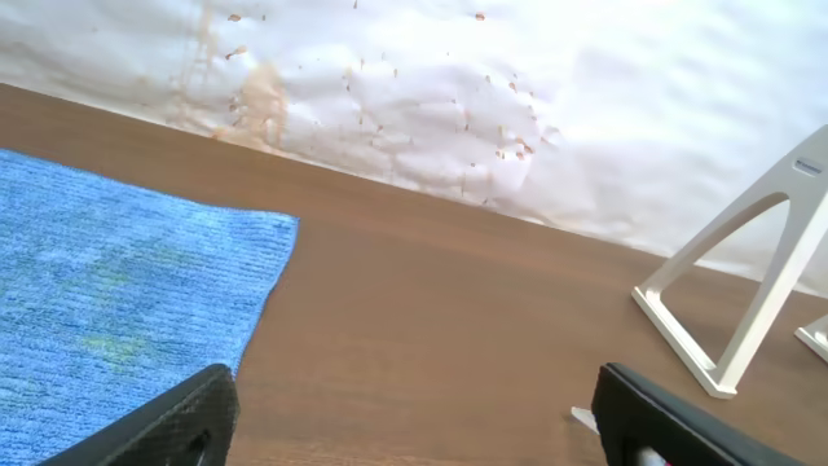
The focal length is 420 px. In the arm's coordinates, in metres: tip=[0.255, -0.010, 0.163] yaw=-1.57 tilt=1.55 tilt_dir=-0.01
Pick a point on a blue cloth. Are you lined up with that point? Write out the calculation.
Blue cloth: at (142, 269)
Going straight down, the gripper lands: below the image
Offset right in the image ≈ -0.172 m
Offset up in the image ≈ 0.188 m
Image right, in the arm's axes = (cos(yaw), sin(yaw)) = (cos(-1.57), sin(-1.57)) = (0.001, -1.000)
Image up, in the arm's axes = (-sin(yaw), cos(yaw)) = (1.000, 0.001)
Move = offset right · image right + offset up · image up = -0.172 · (0.001, -1.000) + 0.188 · (1.000, 0.001) = (0.188, 0.172) m
Target = tip + move = (0.255, -0.010) + (0.188, 0.172) = (0.443, 0.162) m
Length of the move = √(0.188² + 0.172²) = 0.255 m
Lined up (within 0.02 m)? 0.255 ≥ 0.02, so no
